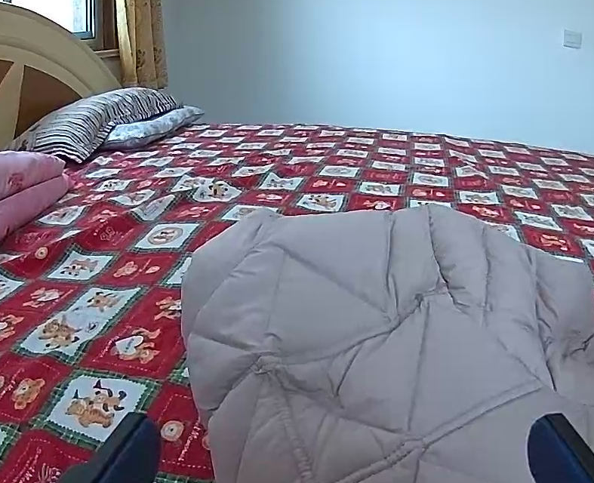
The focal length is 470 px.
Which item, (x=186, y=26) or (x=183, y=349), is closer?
(x=183, y=349)

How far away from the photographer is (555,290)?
0.810 feet

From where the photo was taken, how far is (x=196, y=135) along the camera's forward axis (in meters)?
1.398

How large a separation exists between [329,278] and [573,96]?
229.2 cm

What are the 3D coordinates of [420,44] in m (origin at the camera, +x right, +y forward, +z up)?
(0.574, 2.055, 0.964)

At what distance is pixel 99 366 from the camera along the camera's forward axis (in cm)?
38.7

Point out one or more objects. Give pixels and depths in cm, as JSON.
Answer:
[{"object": "striped pillow", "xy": [89, 128], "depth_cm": 117.2}]

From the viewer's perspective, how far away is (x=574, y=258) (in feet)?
1.890

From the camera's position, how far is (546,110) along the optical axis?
201.7 centimetres

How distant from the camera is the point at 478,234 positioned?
26.9 centimetres

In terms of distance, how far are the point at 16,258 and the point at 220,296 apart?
46.5 cm

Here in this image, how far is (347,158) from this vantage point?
1067 mm

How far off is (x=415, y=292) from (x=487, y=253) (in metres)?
0.052

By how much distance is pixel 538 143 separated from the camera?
208.5cm

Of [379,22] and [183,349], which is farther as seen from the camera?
[379,22]

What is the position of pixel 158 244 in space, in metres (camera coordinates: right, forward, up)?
(-0.195, 0.633, -0.002)

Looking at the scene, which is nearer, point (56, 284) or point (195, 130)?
point (56, 284)

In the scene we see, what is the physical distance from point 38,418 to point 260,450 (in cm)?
22.7
